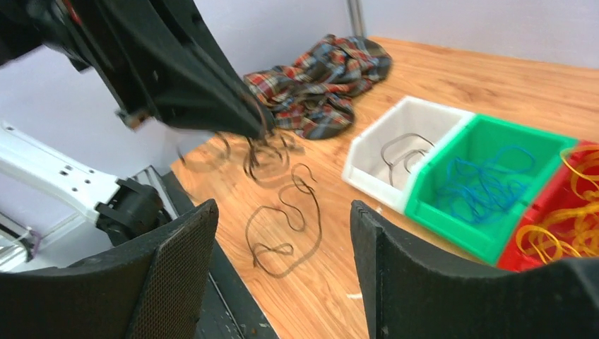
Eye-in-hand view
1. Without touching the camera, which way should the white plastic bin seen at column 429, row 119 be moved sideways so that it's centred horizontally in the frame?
left
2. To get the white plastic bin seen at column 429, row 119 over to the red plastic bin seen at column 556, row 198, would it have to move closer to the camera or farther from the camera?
closer
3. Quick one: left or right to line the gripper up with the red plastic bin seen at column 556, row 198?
right
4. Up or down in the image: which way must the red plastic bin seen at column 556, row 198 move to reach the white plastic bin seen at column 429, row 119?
up
